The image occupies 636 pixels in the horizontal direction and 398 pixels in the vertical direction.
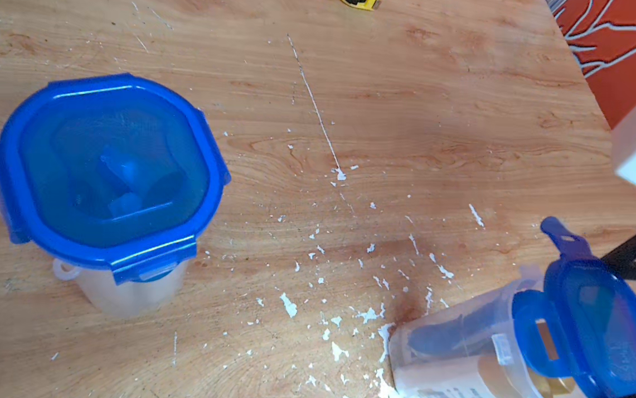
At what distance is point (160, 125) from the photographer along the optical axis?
17.1cm

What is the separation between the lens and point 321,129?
405mm

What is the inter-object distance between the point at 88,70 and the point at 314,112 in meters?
0.214

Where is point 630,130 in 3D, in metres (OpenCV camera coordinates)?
(0.120, -0.024, 0.151)

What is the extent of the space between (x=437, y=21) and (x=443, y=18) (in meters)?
0.019

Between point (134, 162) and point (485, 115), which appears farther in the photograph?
point (485, 115)

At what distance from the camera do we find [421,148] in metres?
0.453

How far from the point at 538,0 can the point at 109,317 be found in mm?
867

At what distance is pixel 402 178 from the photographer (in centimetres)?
42.0

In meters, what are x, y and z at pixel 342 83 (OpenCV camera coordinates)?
(0.028, -0.124, 0.447)

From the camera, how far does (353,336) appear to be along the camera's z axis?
320 millimetres

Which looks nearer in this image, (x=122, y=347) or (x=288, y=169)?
(x=122, y=347)

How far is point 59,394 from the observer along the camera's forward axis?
0.224 m

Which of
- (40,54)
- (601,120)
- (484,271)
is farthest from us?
(601,120)

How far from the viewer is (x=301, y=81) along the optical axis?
0.422 meters

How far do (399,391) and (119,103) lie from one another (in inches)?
11.11

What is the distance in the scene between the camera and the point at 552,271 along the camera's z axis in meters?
0.217

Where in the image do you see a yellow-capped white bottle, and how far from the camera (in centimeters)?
(459,394), 25.0 centimeters

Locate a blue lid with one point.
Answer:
(597, 332)
